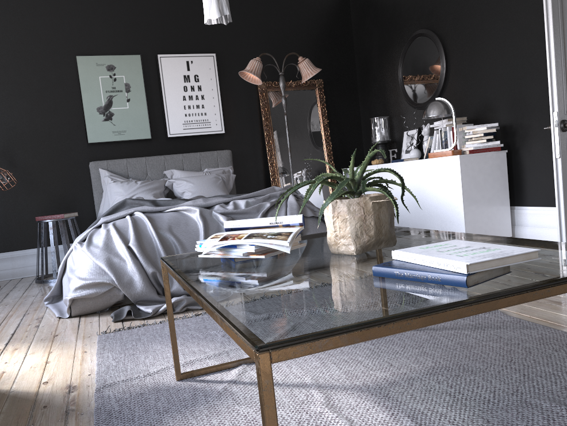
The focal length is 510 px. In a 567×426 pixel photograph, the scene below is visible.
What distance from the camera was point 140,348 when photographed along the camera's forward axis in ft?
9.19

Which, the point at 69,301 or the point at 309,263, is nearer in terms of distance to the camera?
the point at 309,263

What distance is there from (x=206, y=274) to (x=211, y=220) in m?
2.54

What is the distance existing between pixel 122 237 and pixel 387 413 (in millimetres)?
2744

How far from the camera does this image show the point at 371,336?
0.96m

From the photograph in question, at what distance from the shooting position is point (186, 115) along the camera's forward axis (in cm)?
671

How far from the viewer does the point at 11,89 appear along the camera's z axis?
605 cm

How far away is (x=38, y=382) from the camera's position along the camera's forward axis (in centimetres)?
246

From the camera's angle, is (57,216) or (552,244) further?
(57,216)

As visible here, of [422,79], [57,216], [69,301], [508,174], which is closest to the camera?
[69,301]

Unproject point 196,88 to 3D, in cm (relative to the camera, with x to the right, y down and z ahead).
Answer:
(-115, -164, 674)

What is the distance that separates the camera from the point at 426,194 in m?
5.27

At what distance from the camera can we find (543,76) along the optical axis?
454 cm

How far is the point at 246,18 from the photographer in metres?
7.00

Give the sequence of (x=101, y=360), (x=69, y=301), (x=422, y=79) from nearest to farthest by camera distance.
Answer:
(x=101, y=360) → (x=69, y=301) → (x=422, y=79)

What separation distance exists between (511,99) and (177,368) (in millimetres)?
4150

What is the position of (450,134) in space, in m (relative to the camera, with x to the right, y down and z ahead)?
(1.73, -0.81, 5.29)

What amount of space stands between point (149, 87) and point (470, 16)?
3.90 meters

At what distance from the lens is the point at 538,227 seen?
4746mm

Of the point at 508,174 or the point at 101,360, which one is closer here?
the point at 101,360

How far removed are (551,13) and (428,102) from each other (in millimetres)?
2781

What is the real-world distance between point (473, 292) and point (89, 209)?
600cm

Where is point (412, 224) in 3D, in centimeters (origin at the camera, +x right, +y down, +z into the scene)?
(141, 13, 558)
